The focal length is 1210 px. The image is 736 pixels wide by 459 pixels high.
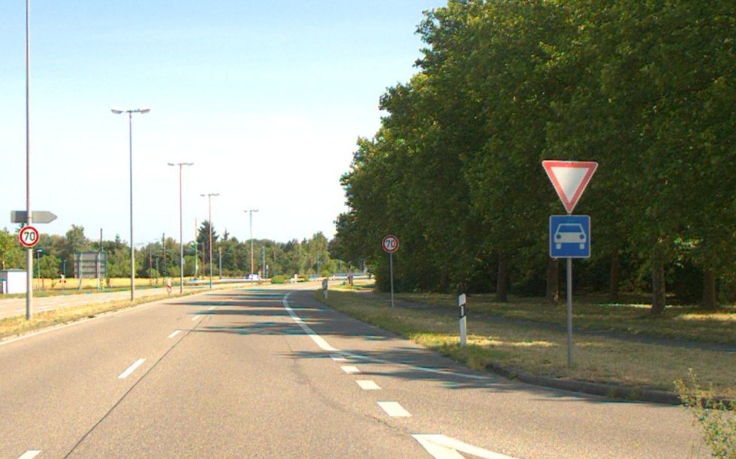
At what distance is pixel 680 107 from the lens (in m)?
33.2

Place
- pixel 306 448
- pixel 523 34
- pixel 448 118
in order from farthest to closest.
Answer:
pixel 448 118 > pixel 523 34 > pixel 306 448

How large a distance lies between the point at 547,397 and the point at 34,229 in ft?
78.5

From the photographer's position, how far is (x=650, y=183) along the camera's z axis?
32.3 metres

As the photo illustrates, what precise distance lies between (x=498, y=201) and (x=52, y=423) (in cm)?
3720

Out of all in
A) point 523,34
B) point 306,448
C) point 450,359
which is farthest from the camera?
point 523,34

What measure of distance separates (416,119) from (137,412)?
50.8m

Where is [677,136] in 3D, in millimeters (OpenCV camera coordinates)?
(7749, -2224, 31269)

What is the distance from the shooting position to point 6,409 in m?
13.6

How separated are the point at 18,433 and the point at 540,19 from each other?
120ft

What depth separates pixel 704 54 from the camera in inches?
1224

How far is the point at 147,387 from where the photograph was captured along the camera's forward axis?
16434 millimetres

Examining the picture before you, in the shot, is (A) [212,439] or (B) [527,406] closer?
(A) [212,439]

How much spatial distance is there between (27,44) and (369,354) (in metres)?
17.5

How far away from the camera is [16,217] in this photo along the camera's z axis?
1414 inches

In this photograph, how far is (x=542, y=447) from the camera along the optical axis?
10.9 meters

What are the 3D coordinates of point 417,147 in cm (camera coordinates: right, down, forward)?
(230, -367, 5702)

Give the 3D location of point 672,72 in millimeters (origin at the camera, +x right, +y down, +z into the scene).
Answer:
(7523, -3720, 30876)

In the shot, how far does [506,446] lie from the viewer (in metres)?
11.0

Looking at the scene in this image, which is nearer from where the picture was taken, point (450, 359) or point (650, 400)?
point (650, 400)

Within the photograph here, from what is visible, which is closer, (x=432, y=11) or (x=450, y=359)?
(x=450, y=359)

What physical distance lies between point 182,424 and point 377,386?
4.79m

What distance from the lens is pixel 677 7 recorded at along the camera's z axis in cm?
3087
